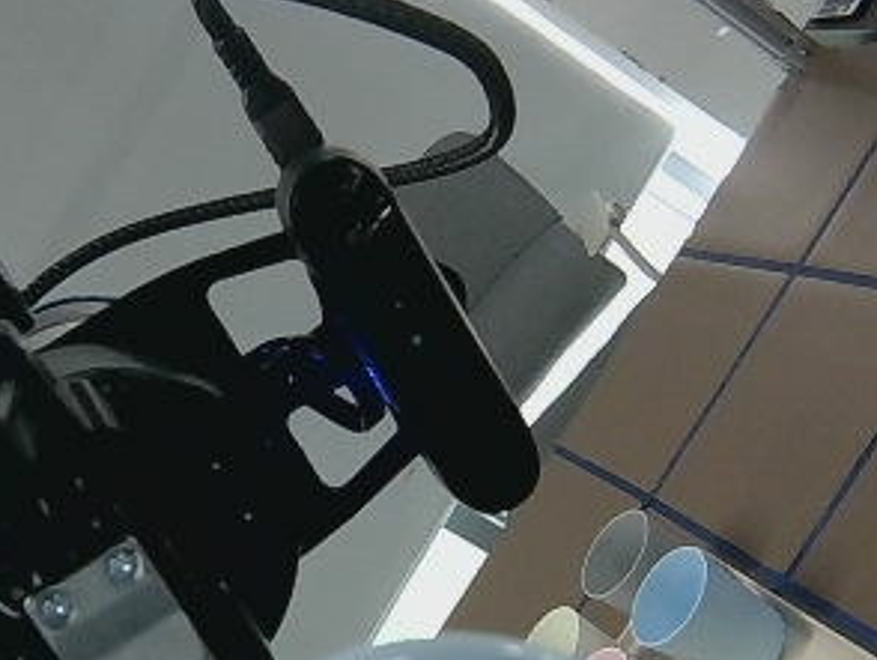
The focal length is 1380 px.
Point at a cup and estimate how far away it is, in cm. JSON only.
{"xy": [699, 613], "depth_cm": 93.3}
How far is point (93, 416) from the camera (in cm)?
25.0
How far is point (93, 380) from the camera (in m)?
0.262
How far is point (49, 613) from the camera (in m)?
0.222
